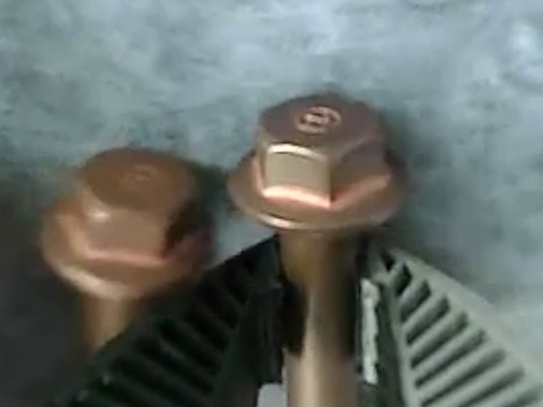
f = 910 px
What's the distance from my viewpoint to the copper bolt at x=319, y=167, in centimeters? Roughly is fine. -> 10 centimeters.
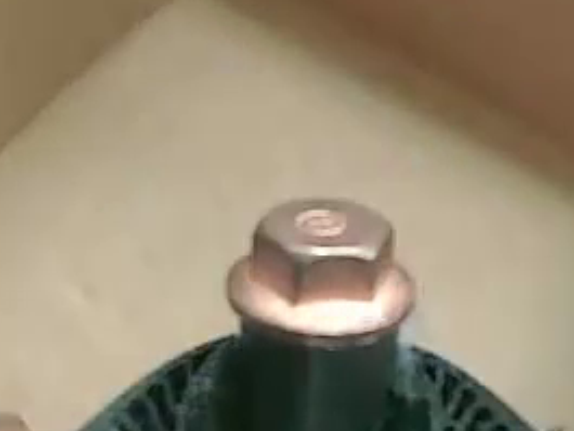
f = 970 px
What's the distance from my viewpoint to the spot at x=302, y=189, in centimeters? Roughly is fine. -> 21 centimeters.
